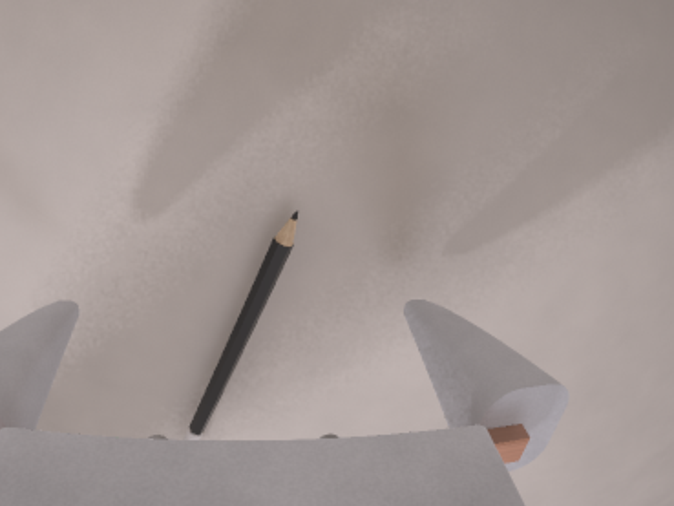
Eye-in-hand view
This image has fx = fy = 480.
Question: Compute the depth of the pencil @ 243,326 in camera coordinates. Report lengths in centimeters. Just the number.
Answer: 17

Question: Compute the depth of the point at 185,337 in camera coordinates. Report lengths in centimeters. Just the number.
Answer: 18

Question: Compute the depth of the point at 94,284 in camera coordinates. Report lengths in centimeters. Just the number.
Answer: 16

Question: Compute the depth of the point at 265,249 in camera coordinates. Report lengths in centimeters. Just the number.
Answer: 16

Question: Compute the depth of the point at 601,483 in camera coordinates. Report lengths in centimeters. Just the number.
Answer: 28

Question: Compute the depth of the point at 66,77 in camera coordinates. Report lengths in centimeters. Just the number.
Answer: 12

